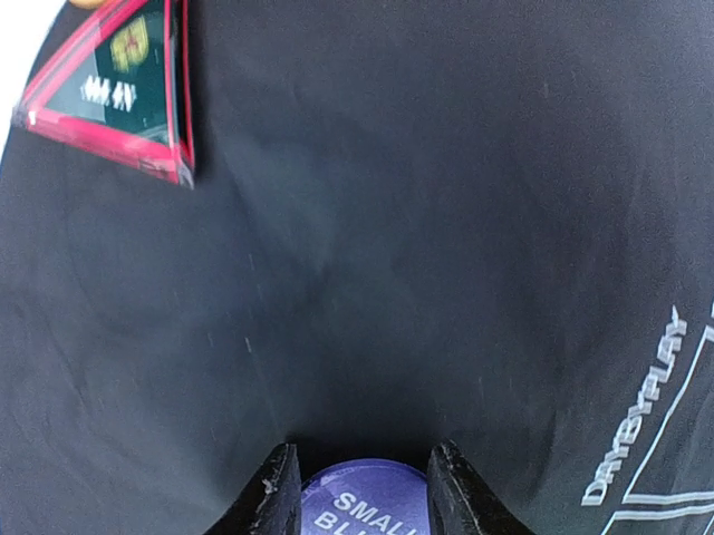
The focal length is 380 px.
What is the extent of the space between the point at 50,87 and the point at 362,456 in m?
0.138

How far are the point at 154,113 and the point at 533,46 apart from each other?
10.1cm

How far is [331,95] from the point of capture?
0.085 meters

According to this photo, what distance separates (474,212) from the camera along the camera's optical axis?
0.089 meters

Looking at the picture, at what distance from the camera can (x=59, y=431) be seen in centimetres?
8.9

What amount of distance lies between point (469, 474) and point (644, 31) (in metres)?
0.145

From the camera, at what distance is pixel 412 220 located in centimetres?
8.9

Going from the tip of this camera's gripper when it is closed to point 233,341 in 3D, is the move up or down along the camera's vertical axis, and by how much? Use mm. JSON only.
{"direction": "up", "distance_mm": 33}

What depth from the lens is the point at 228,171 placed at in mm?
86

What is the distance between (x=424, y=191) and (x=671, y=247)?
84 mm

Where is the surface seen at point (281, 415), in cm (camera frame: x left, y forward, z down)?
(2.0, 9.1, 3.8)

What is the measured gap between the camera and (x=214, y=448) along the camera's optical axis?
0.091 meters

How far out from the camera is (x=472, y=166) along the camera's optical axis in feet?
0.289

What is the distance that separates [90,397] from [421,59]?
0.131 metres

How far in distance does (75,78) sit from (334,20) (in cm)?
7.4

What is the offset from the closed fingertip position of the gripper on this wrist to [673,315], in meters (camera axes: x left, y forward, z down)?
(-0.101, 0.001, -0.036)

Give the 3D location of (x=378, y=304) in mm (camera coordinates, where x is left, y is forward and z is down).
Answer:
(-5, 90, 9)

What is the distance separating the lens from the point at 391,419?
0.092 m

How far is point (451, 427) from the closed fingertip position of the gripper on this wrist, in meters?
0.025

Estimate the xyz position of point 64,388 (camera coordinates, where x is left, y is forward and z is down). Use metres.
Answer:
(0.090, 0.088, 0.038)

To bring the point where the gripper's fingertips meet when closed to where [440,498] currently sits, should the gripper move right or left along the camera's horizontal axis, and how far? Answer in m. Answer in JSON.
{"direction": "right", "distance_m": 0.019}

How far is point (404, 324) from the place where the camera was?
0.091 metres
